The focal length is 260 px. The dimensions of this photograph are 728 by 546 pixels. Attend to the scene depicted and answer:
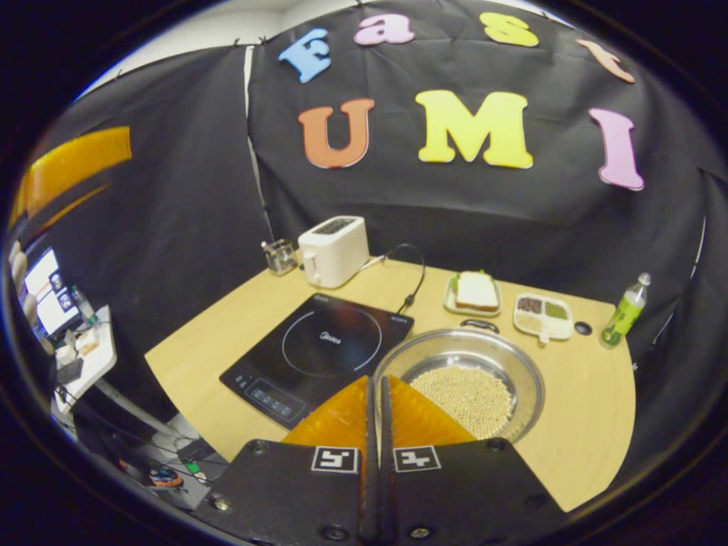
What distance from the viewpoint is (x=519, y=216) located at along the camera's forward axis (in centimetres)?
64.8

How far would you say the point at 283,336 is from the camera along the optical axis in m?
0.466

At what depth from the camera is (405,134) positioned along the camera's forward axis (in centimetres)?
70.5

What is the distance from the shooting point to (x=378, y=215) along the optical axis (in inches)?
34.74

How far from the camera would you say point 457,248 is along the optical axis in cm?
80.6

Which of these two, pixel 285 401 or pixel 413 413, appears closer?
pixel 413 413

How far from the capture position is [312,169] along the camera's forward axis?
85.8cm

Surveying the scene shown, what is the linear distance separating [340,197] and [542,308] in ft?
2.569

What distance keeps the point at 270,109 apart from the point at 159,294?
1.044 meters

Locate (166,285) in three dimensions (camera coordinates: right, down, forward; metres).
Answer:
(-0.973, 0.059, 0.957)

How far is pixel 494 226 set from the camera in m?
0.705

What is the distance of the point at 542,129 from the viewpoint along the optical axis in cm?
47.4

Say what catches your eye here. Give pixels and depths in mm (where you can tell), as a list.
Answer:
- steel pot [489, 361]: 398 mm
- small glass [278, 255]
- white toaster [334, 250]: 654 mm
- black induction cooktop [317, 349]: 434 mm
- dark handle [479, 324]
- green bottle [626, 310]

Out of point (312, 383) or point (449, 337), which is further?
point (449, 337)

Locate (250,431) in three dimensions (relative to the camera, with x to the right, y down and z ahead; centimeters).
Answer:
(-19.7, 30.1, 31.4)

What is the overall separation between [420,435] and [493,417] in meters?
0.355

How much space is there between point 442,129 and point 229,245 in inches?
37.10
